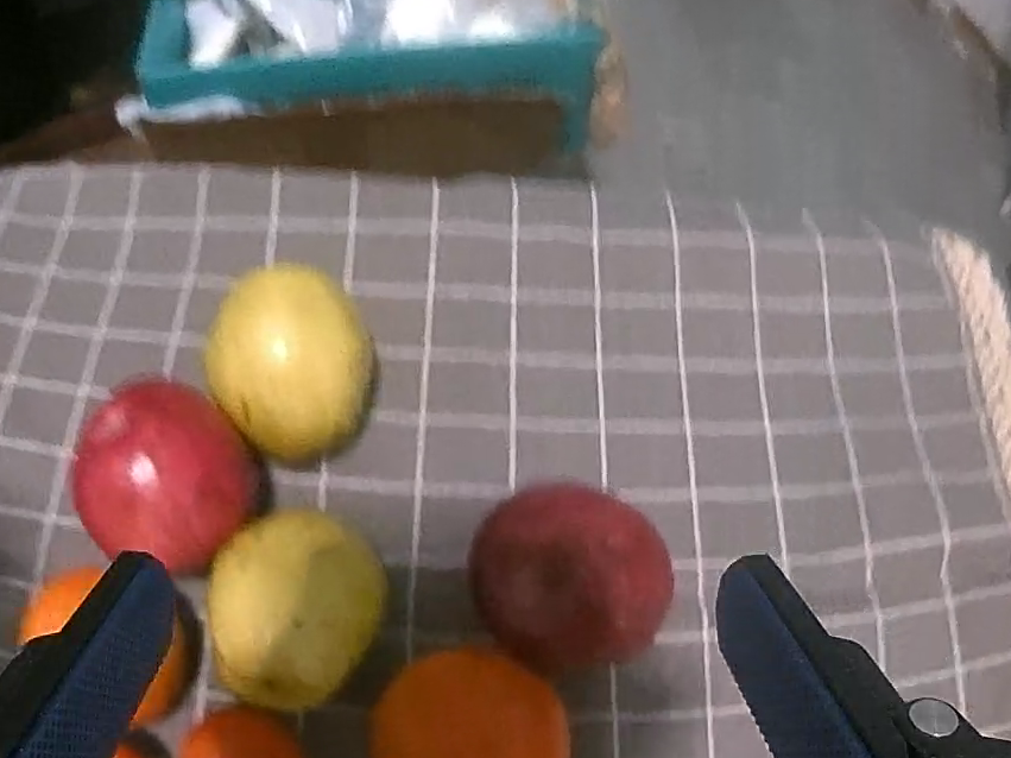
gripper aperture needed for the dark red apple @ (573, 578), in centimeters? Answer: 7.1 cm, roughly.
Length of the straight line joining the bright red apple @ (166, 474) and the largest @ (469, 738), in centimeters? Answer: Straight line: 13.4 cm.
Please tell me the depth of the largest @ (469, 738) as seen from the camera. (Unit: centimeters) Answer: 20.9 cm from the camera.
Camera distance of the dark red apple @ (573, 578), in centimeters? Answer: 23.8 cm.
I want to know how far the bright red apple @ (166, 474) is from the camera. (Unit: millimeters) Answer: Close to 238 mm.
